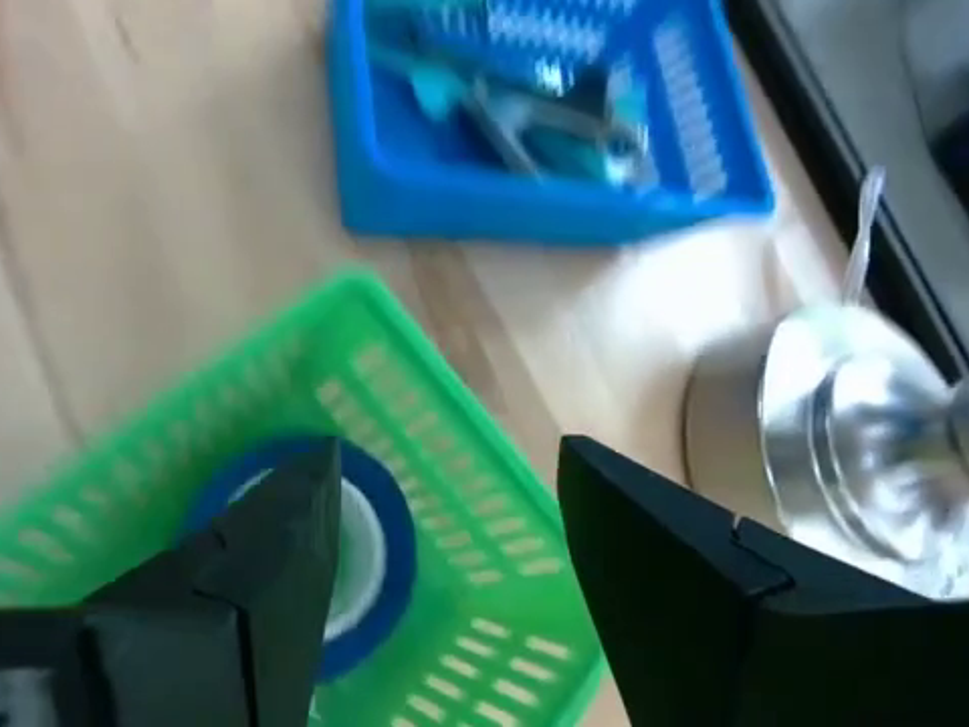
The blue tape roll at pixel (368,546) is positioned to the gripper's left.
For the fingertips to be even with the blue tape roll at pixel (368,546), the arm must advance 4.5 centimetres.
